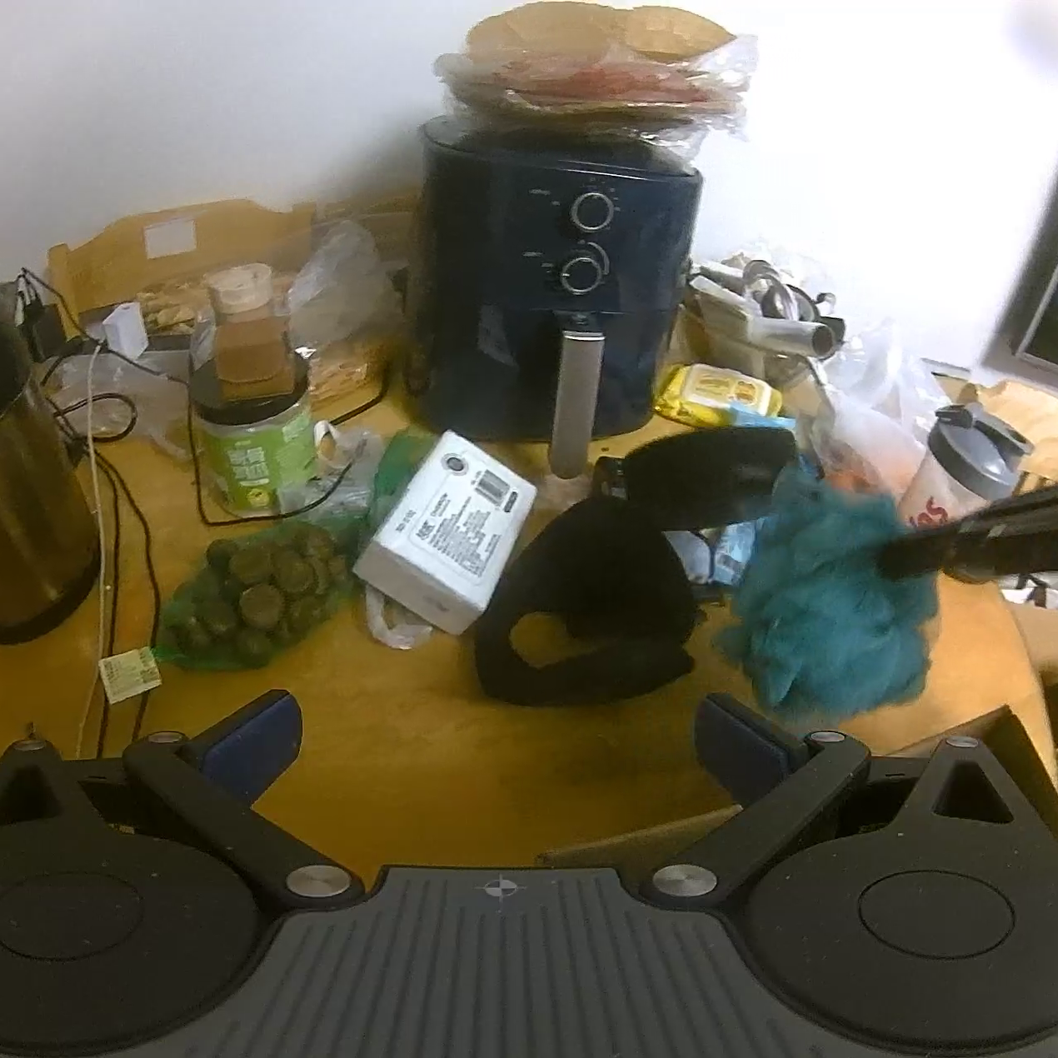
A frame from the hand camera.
Is the white box at <442, 546> more than 110mm wide, edge to edge? Reply YES or NO. -> NO
What's the depth to the green jar (millimeters)? Use a full sentence. -> As far as I can tell, the green jar is 425mm from the camera.
What's the distance from my viewpoint to the shaker bottle (millimeters)? Use a full sentence. -> From the lens, the shaker bottle is about 367mm away.
